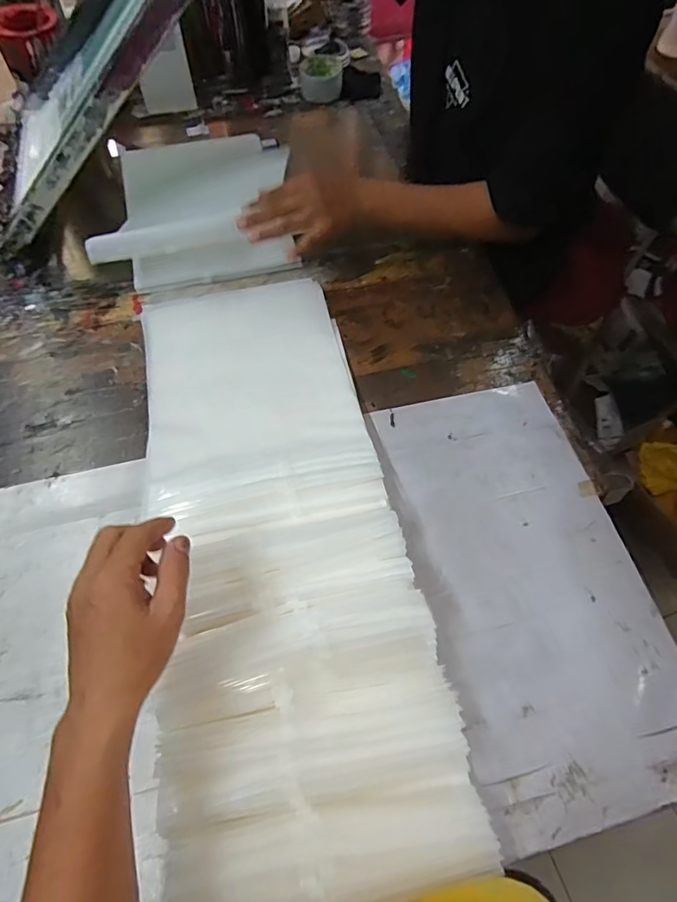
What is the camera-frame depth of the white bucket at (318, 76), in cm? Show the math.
Opposite edges: (320, 54), (320, 105)
True span across the line of sight ≈ 10.3 cm
Span in pixels = 105 − 54 = 51 px
Focal length ≈ 500 px
Depth = focal length × true span ÷ span in pixels = 500 × 10.3 ÷ 51 = 101.0 cm
